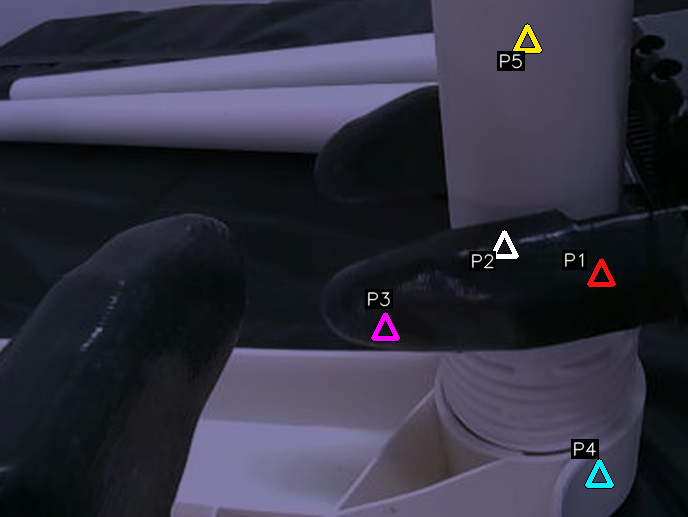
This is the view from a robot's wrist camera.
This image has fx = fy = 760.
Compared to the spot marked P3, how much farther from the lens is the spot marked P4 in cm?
4.1 cm.
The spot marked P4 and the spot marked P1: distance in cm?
7.6 cm.
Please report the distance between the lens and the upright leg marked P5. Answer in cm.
12.7 cm.
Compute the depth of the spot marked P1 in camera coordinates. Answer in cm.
13.6 cm.
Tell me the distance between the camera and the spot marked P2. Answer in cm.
13.8 cm.
